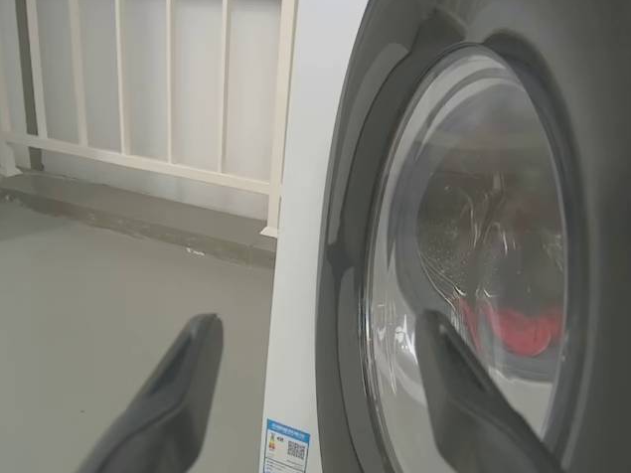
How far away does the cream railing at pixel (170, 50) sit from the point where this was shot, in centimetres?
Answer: ~129.7 cm
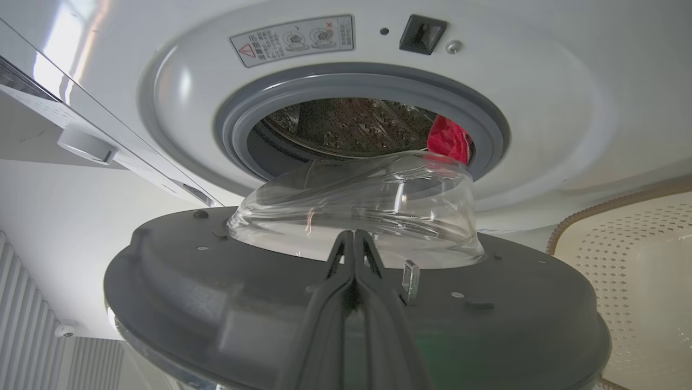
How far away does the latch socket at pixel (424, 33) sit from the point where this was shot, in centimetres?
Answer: ~15.8 cm
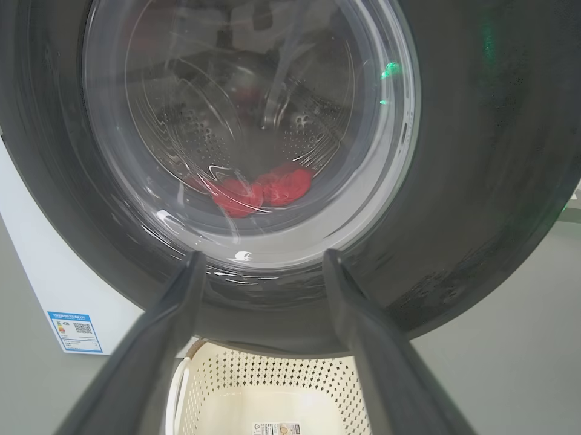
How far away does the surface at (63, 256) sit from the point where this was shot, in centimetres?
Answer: ~38.2 cm
